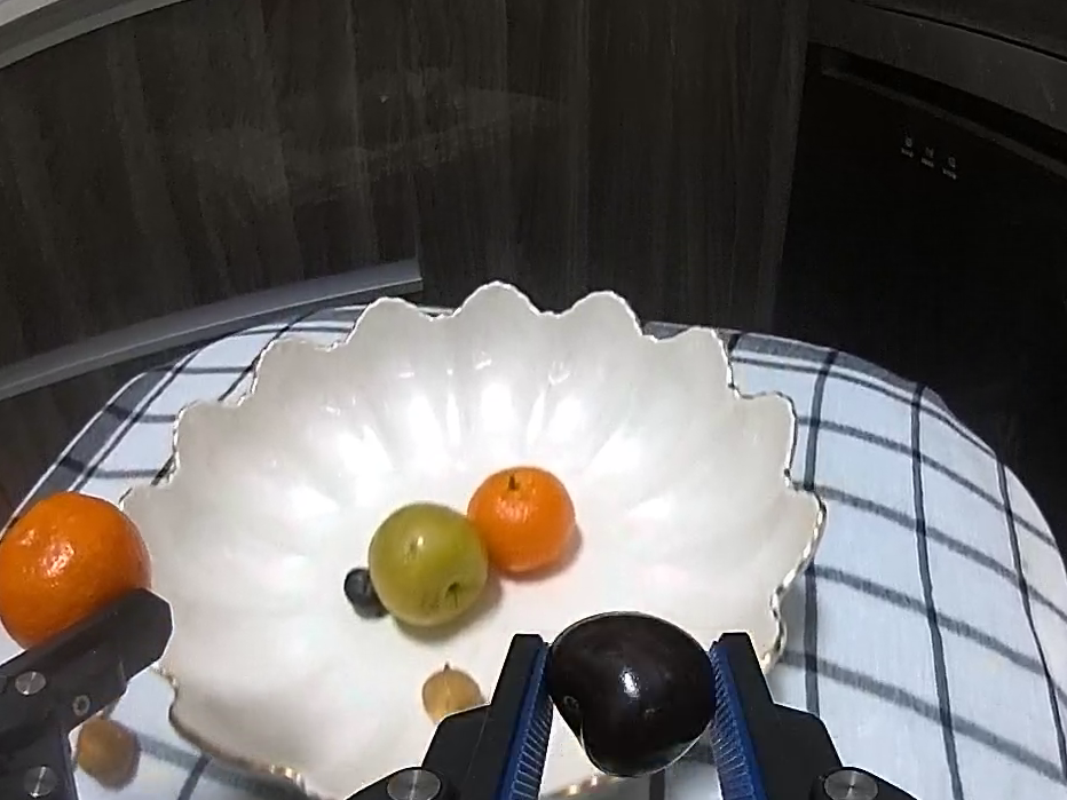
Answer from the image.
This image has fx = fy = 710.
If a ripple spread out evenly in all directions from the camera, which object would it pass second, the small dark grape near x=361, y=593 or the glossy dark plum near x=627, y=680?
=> The small dark grape.
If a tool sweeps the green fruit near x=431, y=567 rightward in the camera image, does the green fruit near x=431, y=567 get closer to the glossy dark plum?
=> Yes.
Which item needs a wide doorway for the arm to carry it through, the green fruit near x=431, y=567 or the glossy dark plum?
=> The green fruit.
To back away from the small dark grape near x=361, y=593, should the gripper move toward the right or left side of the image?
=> Right.
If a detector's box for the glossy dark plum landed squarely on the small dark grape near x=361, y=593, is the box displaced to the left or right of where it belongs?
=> Left.
